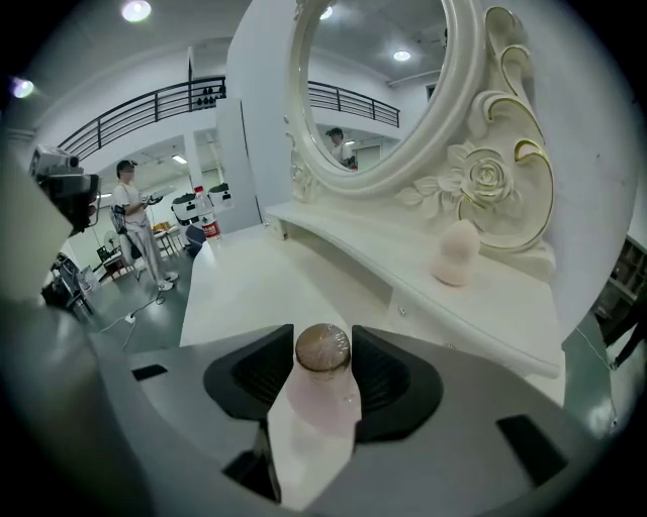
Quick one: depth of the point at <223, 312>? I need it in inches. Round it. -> About 9in from the camera.
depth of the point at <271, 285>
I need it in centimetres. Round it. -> Roughly 29cm from the viewpoint.
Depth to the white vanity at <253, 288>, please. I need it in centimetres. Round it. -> Its depth is about 29cm.
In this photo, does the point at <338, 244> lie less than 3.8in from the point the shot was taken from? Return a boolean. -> false
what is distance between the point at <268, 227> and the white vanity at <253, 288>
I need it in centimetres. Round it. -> Looks like 28cm.
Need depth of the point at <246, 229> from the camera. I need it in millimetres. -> Depth: 644mm.
